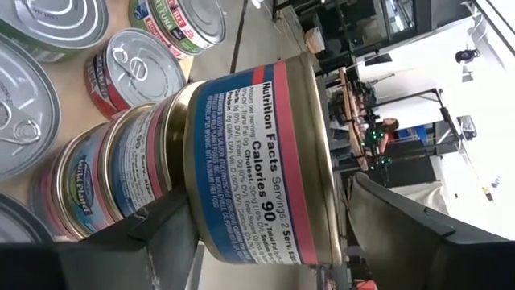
Q1. Which way should you move, and how far in each direction, so you point directly at the blue-and-red labelled tin at x=84, y=204?
A1. Left by 0.098 metres / down by 0.020 metres.

Q2. What left-right shift would put the TCP in line with the tuna can at x=258, y=173?
A2. Left by 0.010 metres.

Q3. I want to know how far the tuna can at x=258, y=173 is from the camera.
A3. 0.084 metres.

Q4. In this camera frame, is the tuna can at x=258, y=173 above or below where the gripper is pointing, i.e. should it move up or down?
A4. Up.

Q5. What is the depth gap between the gripper fingertips and the blue-and-red labelled tin at x=84, y=204, along the approach direction only?
A5. 0.017 metres.

